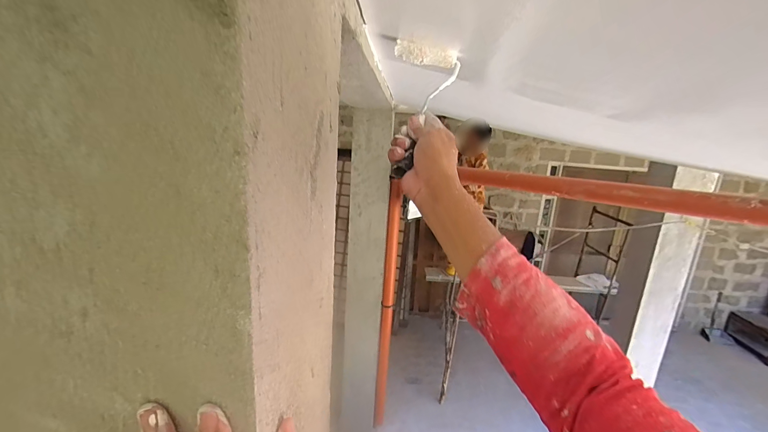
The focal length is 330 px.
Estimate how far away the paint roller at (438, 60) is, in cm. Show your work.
Endpoints: (404, 39), (401, 178)
Physical size ≈ 20.8 cm
Size in the image = √((404 - 401)² + (178 - 39)²) = 139 px
Distance from the camera = focal length · physical size / size in the image = 330 · 20.8 / 139 = 49.4 cm
